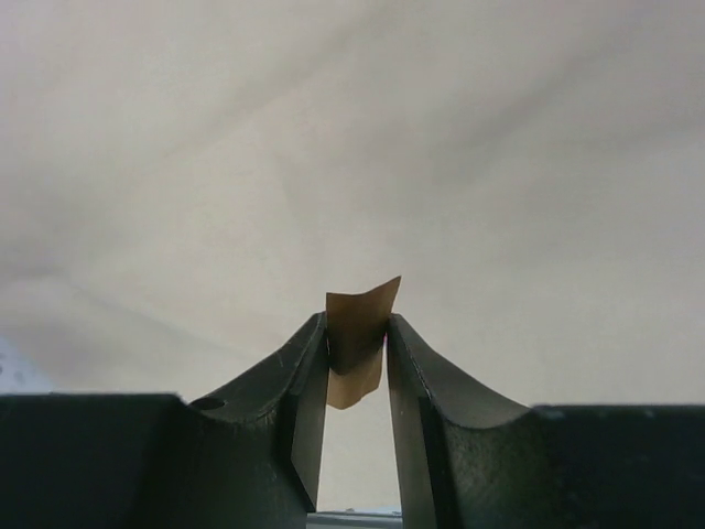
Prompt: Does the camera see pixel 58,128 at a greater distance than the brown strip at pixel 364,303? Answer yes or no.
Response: Yes

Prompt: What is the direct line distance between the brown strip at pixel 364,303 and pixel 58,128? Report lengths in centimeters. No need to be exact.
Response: 23 centimeters

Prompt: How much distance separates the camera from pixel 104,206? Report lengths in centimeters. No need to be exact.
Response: 26 centimeters

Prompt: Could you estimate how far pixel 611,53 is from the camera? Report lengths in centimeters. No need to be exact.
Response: 16 centimeters

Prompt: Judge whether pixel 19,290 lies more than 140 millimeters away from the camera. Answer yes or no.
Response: Yes

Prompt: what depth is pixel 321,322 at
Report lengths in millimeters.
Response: 133 millimeters

